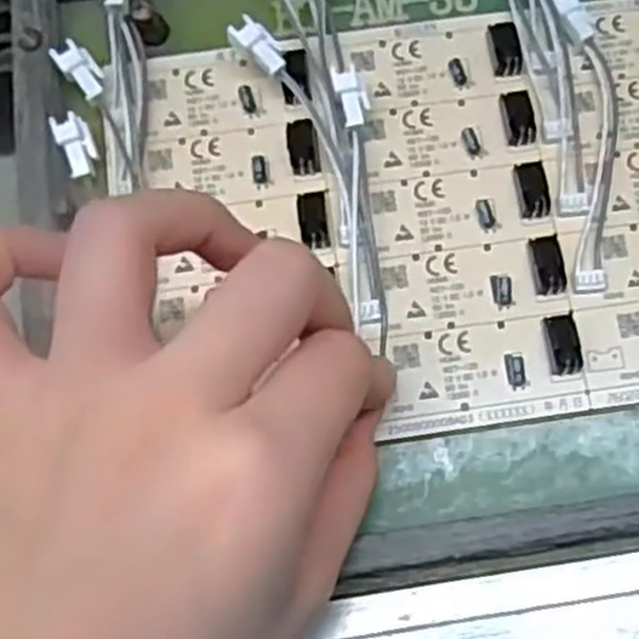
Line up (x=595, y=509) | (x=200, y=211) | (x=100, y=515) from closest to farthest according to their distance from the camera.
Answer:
1. (x=100, y=515)
2. (x=200, y=211)
3. (x=595, y=509)

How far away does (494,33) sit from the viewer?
276 mm

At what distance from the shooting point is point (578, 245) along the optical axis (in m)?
0.26

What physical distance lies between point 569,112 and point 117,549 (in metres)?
0.18

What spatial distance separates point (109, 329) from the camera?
18.2 cm

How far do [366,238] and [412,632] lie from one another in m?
0.11

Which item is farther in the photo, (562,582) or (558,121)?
(558,121)

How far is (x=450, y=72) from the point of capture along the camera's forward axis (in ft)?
0.91

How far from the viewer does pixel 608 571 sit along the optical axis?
0.737 feet

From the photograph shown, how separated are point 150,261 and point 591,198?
136 mm

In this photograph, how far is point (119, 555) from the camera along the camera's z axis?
17.1 centimetres

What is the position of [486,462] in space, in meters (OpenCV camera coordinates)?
(0.047, 0.040, 0.242)

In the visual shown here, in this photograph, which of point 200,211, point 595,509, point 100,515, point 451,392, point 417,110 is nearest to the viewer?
point 100,515

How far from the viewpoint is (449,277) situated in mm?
259

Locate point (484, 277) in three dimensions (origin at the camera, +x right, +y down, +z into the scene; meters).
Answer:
(0.048, -0.012, 0.258)

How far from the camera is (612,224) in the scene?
0.26 m

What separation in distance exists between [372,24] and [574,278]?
106 millimetres

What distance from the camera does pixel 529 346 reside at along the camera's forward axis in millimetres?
250

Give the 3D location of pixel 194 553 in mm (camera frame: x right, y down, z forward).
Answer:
(-23, 43, 166)

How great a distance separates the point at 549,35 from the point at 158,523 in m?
0.19

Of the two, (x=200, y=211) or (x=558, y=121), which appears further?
(x=558, y=121)

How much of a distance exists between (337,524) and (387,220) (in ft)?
0.32

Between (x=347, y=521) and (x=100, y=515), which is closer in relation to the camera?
(x=100, y=515)
